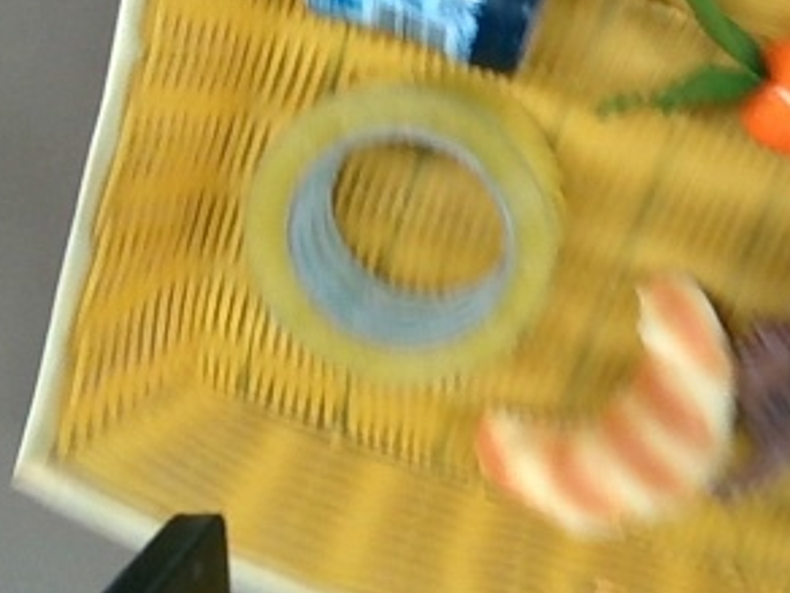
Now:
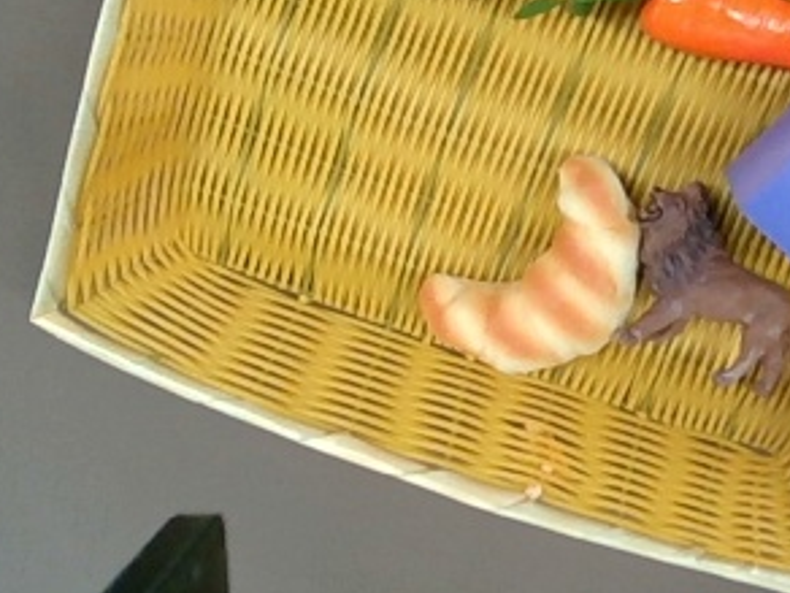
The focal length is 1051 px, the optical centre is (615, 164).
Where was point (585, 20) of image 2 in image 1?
[670, 115]
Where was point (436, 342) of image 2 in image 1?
[493, 493]
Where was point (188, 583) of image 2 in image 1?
on the gripper
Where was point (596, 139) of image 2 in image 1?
[680, 251]
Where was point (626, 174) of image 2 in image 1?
[716, 294]
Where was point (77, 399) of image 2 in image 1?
[73, 546]
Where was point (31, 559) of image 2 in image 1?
out of view
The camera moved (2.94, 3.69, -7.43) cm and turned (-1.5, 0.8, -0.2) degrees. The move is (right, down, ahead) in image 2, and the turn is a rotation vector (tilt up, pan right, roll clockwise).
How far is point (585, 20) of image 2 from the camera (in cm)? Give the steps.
Match in image 1: (670, 115)
Lens distortion: small
Corrected for the turn = (670, 115) rotated by (1.5, -0.8, 0.2) degrees = (656, 88)
Disparity in x = 656 − 585 = 71 px
Pixels from centre = 656 − 615 = 41 px
Depth = (focal length × move right − pixels from centre × move ahead) / disparity = (1051 × 2.94 − 41 × (-7.43)) / 71 = (3089.94 − (-304.63)) / 71 = 3394.57 / 71 = 47.8 cm
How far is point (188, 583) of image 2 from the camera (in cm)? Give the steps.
Match in image 1: it moves with the camera, so can't triangulate
Depth ≈ 13.4 cm
